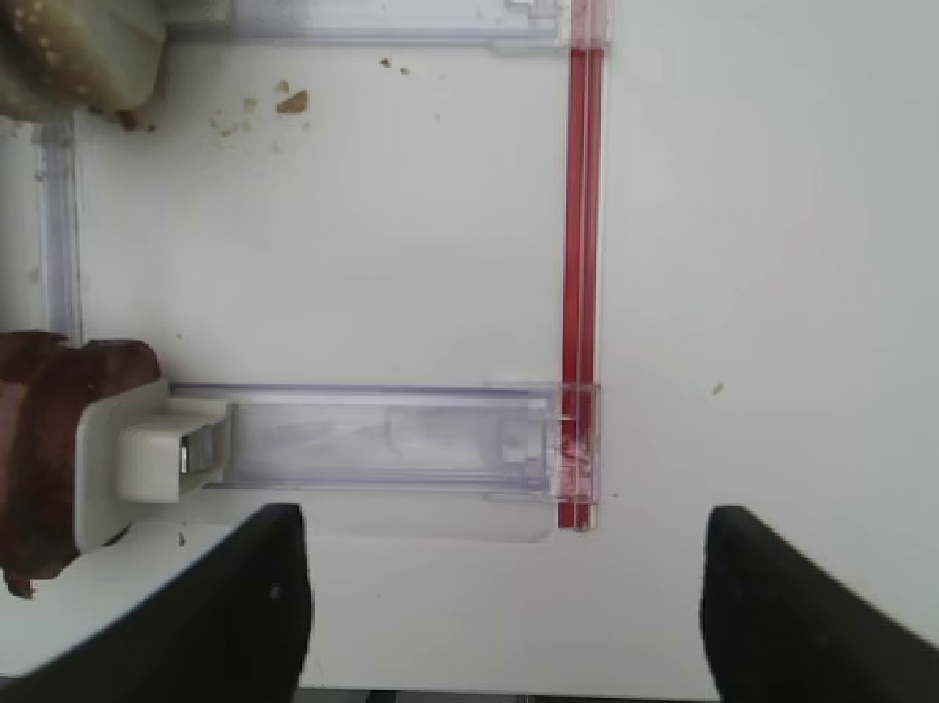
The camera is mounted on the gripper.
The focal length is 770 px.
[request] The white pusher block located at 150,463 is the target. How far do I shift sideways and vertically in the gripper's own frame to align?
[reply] 9.5 centimeters to the left; 2.9 centimeters down
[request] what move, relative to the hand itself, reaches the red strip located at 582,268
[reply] 2.5 centimeters to the right; 1.1 centimeters up; 13.6 centimeters forward
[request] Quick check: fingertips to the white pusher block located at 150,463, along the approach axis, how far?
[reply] 8.3 centimeters
